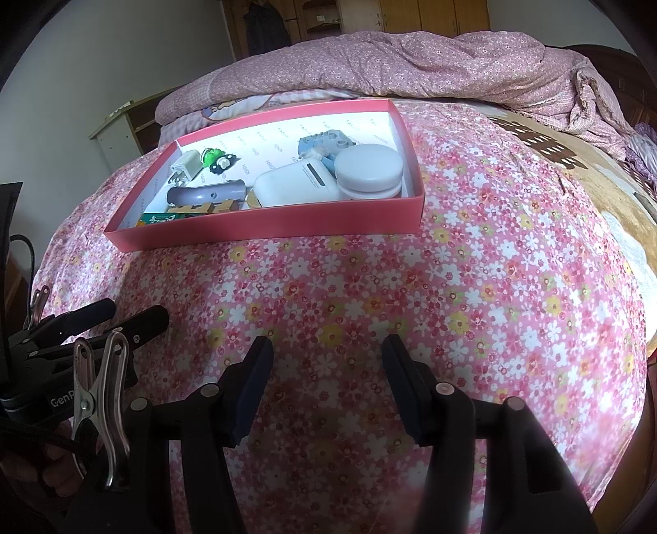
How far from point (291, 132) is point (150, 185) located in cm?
18.1

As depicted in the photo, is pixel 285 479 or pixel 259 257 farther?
pixel 259 257

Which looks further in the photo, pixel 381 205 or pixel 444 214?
pixel 444 214

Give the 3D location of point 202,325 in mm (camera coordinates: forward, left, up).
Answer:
(143, 79, -31)

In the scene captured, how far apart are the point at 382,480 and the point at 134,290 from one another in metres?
0.22

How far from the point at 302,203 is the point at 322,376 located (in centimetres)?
9.5

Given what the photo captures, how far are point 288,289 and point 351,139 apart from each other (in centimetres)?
17.6

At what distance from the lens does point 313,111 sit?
0.24m

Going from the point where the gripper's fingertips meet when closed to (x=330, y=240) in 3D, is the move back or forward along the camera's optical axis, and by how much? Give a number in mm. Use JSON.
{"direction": "forward", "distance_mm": 34}

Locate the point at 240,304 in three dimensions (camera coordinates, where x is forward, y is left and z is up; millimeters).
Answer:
(147, 53, -17)

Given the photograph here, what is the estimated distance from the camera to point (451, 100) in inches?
19.06

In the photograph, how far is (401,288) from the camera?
0.453 feet

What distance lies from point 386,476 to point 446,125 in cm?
40.8

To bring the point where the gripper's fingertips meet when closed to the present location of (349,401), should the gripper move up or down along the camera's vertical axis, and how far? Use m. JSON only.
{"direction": "down", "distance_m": 0.024}

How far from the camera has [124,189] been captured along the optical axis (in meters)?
0.28

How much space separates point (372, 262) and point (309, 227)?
1.79 inches

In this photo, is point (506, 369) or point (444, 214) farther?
point (444, 214)

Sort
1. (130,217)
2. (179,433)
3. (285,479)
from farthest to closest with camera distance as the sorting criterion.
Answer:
(130,217) → (285,479) → (179,433)

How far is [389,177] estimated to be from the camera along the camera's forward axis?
12.8 cm

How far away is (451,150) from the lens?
184 millimetres

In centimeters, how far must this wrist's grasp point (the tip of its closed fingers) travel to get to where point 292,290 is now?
4.0

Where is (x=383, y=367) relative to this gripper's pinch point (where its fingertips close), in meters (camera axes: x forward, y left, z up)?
(-0.020, -0.024, -0.006)

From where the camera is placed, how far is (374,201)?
0.14 m

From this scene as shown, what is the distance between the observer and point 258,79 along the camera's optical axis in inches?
21.98

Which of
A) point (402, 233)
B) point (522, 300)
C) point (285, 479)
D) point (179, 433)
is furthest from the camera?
point (402, 233)

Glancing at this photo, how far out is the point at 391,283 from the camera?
14.1cm

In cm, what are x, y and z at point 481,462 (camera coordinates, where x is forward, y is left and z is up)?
(7.8, -7.2, -8.8)
